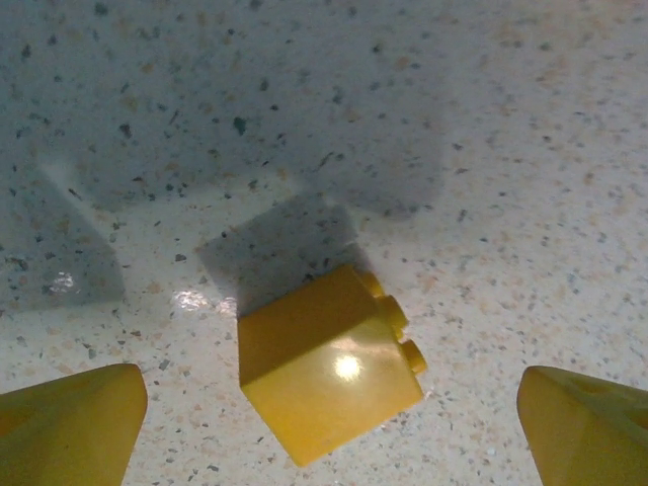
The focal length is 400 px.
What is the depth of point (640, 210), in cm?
14.1
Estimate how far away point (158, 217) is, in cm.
10.5
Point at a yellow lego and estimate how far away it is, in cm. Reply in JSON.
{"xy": [327, 367], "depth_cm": 9.5}
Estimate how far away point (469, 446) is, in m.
0.160
